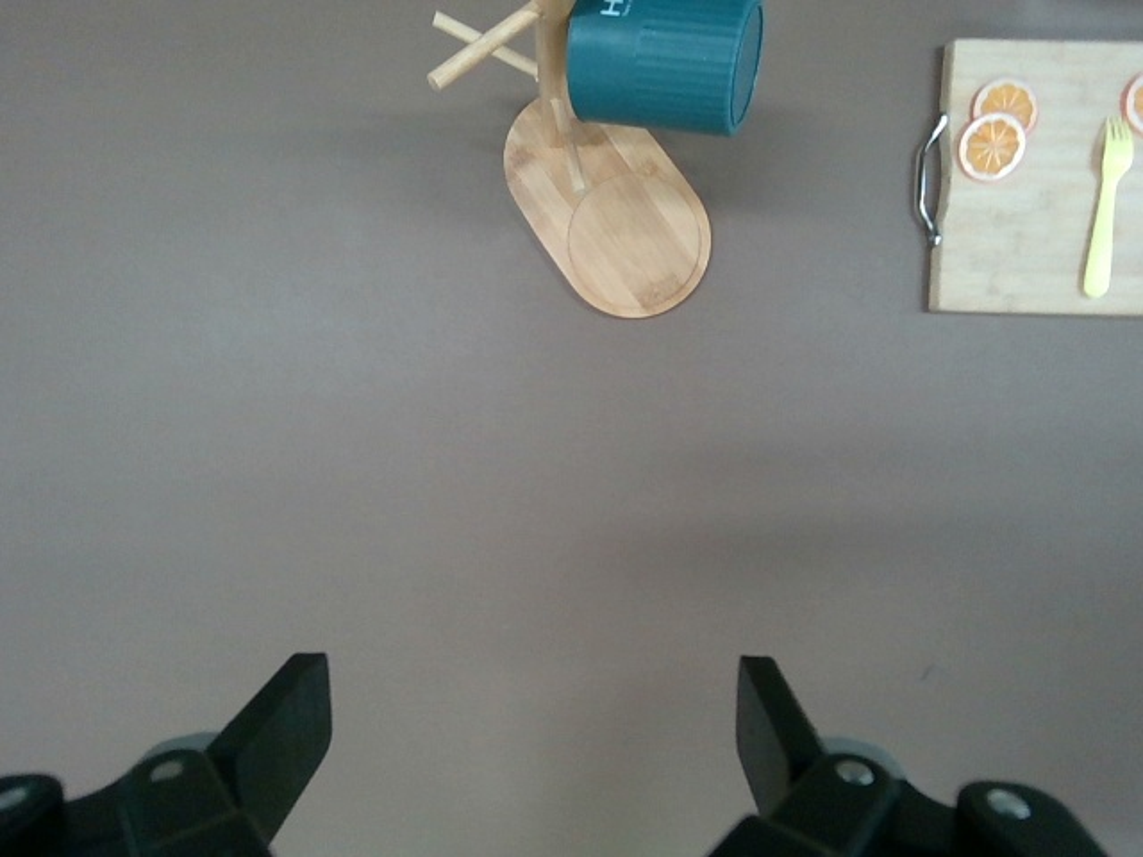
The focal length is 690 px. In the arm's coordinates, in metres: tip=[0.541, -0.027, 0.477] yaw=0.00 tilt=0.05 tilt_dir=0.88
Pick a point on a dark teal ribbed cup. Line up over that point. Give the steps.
Dark teal ribbed cup: pixel (652, 63)
Going straight down, the gripper lands at: (551, 476)
Error right in the picture ≈ 0.066 m
Error up in the picture ≈ 0.259 m
Picture right, in the arm's axes = (cos(yaw), sin(yaw)) = (cos(0.00), sin(0.00)) = (1.000, 0.000)
Picture up, in the arm's axes = (-sin(yaw), cos(yaw)) = (0.000, 1.000)
Move = error right × picture right + error up × picture up = 0.066 × (1.000, 0.000) + 0.259 × (0.000, 1.000) = (0.066, 0.259) m
Target = tip + move = (0.541, -0.027) + (0.066, 0.259) = (0.607, 0.232) m
Length of the move = √(0.066² + 0.259²) = 0.267 m
Lined up before moving (within 0.02 m)? 0.267 ≥ 0.02, so no
